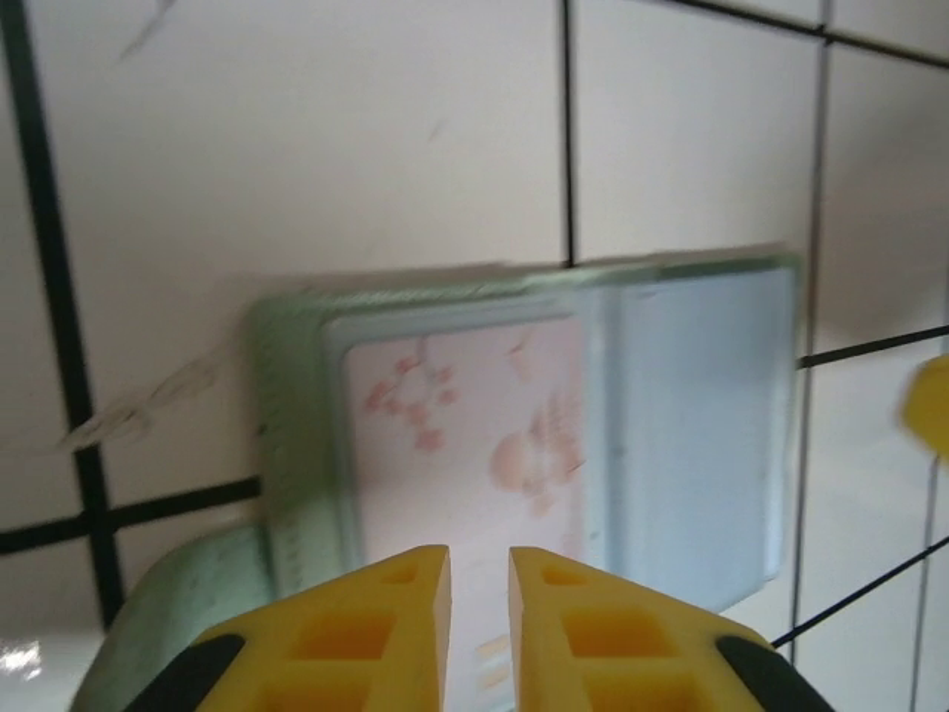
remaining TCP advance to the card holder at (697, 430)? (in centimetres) 6.4 cm.
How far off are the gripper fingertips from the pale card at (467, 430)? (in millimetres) 34 mm.
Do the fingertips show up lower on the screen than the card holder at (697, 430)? Yes.
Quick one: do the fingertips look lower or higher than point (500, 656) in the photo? Higher.
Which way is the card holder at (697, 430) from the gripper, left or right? Right.
